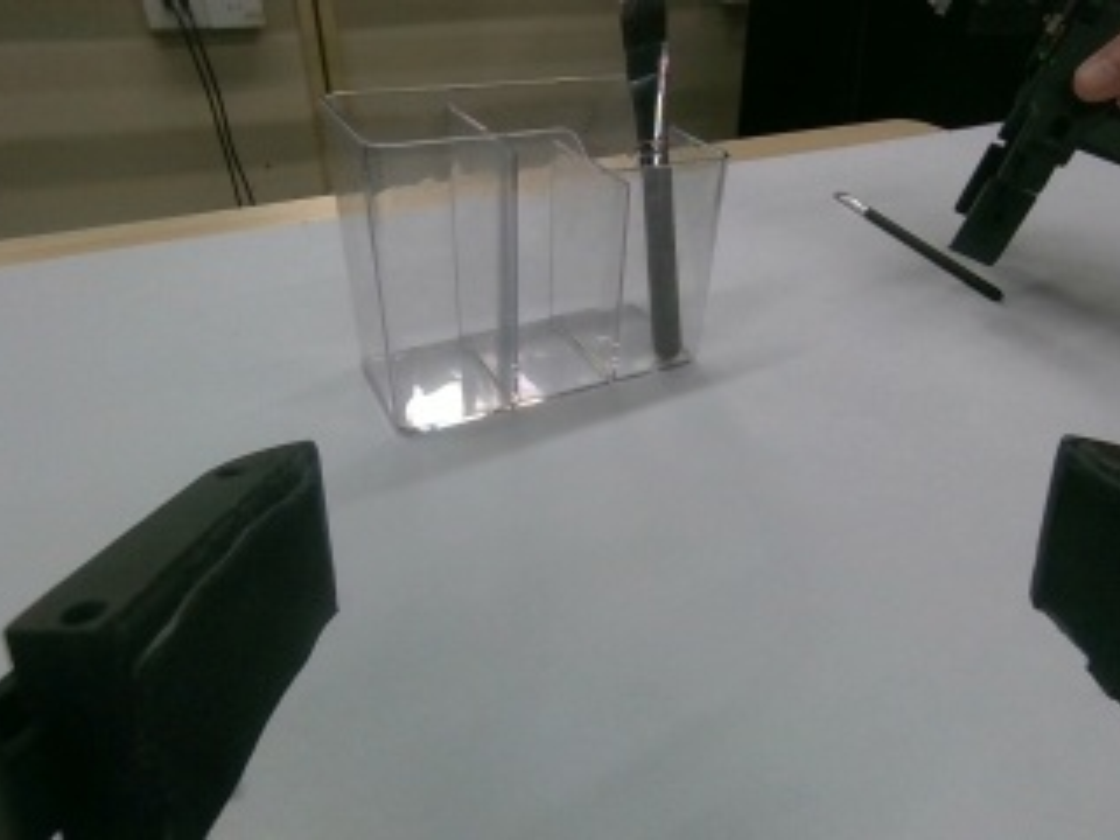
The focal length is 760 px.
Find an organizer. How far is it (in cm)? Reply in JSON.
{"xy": [488, 173], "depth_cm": 22.4}
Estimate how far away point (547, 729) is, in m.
0.180
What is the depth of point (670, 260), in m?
0.278
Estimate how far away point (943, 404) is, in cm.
30.4
